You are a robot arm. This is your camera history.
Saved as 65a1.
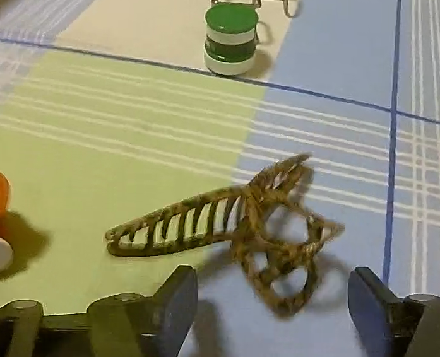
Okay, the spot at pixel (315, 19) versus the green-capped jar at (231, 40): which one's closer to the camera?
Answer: green-capped jar at (231, 40)
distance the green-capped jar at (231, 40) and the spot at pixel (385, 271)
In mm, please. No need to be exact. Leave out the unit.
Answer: 149
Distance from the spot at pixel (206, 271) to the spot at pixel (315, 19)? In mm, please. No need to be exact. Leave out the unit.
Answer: 210
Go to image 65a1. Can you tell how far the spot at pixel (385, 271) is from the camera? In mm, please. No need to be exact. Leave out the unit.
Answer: 190
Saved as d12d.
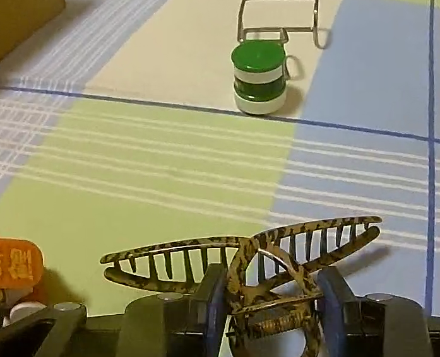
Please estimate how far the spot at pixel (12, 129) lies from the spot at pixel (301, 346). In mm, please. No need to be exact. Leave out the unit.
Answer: 229
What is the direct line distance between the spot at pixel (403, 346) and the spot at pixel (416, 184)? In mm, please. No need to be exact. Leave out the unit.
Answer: 164
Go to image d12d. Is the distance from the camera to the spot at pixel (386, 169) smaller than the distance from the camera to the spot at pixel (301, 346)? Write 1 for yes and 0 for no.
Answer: 0
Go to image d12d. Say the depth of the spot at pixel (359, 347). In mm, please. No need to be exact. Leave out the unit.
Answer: 93
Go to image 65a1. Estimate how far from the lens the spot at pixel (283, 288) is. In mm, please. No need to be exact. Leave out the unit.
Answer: 185
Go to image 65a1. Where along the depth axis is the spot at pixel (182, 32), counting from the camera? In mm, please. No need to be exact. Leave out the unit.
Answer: 303
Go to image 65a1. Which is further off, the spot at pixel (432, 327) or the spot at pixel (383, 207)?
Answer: spot at pixel (383, 207)
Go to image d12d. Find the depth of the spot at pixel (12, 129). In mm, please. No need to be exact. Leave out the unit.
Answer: 288
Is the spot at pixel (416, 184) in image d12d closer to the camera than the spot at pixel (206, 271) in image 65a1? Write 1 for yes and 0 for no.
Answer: 0
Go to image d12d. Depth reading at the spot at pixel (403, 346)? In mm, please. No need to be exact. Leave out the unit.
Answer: 74
